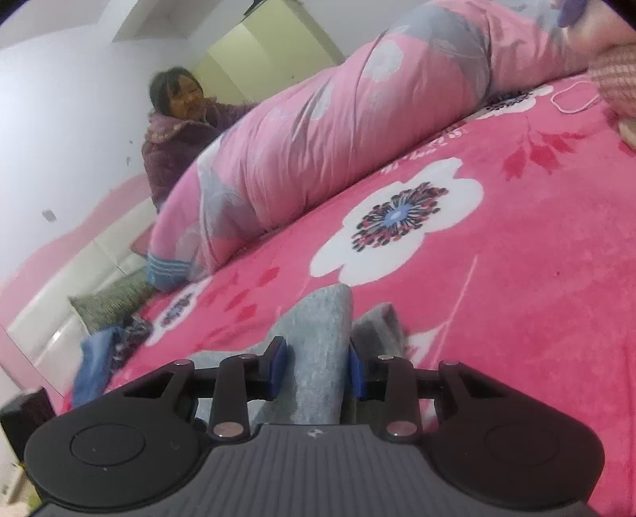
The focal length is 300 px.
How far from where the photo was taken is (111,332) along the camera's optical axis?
66.6 cm

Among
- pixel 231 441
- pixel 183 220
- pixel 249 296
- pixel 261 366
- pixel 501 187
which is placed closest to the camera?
pixel 231 441

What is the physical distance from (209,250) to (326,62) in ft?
5.65

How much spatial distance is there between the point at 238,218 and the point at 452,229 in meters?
0.49

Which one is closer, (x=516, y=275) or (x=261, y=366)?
(x=261, y=366)

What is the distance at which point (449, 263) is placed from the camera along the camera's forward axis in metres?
0.23

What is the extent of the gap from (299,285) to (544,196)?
0.31 meters

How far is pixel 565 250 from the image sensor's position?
0.510 ft

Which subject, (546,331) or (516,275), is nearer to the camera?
(546,331)

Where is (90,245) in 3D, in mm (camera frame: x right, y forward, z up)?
(-1076, 1115, 139)

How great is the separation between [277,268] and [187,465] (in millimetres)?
448

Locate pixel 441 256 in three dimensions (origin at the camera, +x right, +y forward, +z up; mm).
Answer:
(112, 248, 17)

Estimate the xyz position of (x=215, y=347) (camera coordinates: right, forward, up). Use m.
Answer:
(-0.138, 0.383, -0.100)

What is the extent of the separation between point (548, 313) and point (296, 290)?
0.968ft

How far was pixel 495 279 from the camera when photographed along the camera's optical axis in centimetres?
18.6

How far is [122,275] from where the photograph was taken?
3.914 ft

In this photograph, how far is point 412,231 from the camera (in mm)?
313

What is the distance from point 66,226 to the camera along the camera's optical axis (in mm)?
1073

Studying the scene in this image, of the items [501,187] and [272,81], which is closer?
[501,187]

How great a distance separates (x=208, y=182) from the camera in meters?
0.62

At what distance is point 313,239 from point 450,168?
24.3 cm

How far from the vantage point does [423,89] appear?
436 millimetres

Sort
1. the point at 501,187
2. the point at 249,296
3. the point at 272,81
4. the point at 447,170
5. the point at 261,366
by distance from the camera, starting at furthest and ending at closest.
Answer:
the point at 272,81 > the point at 249,296 > the point at 447,170 > the point at 501,187 > the point at 261,366
